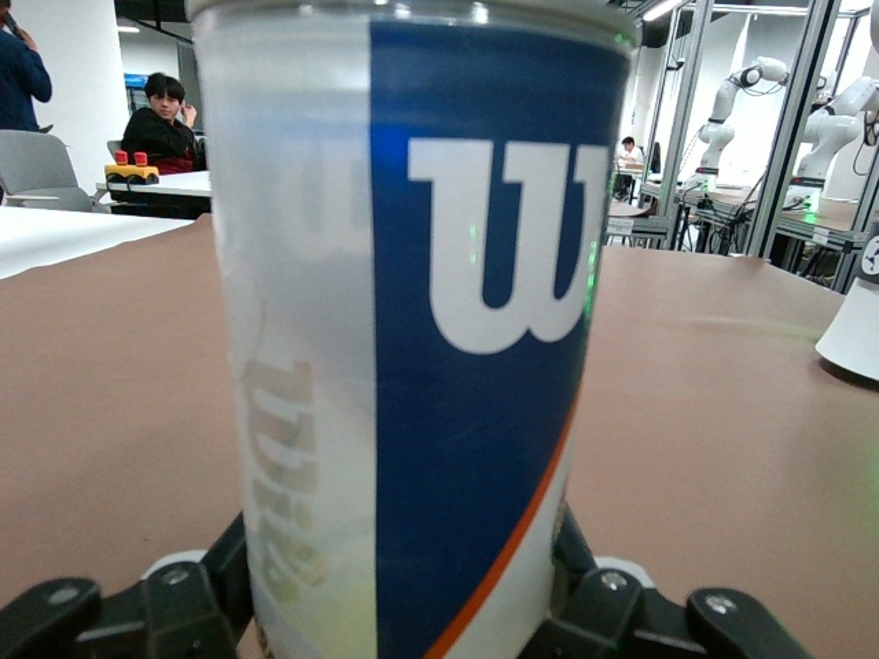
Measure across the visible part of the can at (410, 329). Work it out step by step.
Actual size ~ 5.8 cm
Edges: (228, 329), (588, 329)
Size in pixels = 588 - 228 = 360 px
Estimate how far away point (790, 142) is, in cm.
101.3
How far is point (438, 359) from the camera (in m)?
0.07
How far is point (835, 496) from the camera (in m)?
0.33
